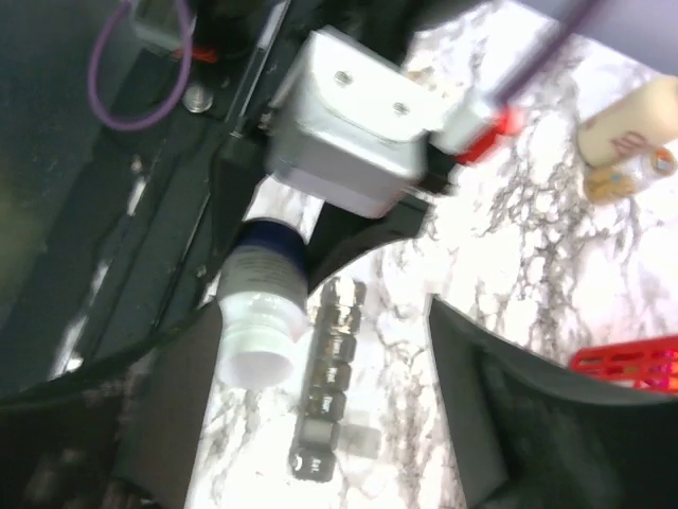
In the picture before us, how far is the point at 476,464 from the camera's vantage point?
9.9cm

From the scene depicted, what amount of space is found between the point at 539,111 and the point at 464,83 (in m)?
0.116

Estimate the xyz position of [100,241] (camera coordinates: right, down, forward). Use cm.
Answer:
(-24.2, -1.5, 41.2)

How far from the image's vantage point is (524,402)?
71mm

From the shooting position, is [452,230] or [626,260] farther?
[626,260]

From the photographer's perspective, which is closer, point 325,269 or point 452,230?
point 325,269

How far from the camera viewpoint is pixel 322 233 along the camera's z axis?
0.258m

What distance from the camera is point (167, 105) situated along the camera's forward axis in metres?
0.450

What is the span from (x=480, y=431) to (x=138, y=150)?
448 millimetres

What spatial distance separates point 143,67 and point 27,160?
154mm

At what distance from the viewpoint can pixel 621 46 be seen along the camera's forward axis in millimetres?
639

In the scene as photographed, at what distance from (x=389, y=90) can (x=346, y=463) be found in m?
0.400

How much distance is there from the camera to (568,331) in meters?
0.517

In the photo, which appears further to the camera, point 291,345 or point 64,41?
point 64,41

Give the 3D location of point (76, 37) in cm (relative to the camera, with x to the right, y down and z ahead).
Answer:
(-28.6, -23.6, 44.4)

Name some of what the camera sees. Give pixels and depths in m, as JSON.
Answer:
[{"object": "strip", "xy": [328, 371], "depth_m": 0.419}]

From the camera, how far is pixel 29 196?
1.329ft

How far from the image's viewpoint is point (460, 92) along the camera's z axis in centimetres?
54.7
